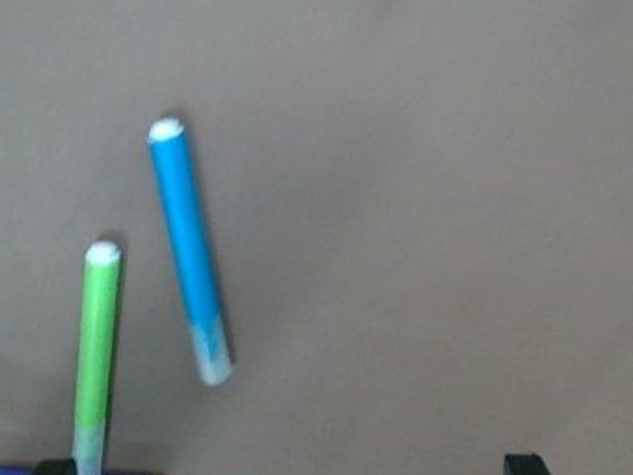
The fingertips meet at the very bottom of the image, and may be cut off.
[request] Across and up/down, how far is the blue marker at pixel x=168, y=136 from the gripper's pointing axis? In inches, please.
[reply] Left: 2.5 inches, up: 2.8 inches.
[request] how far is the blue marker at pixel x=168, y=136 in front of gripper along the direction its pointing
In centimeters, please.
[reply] Approx. 16.1 centimeters.
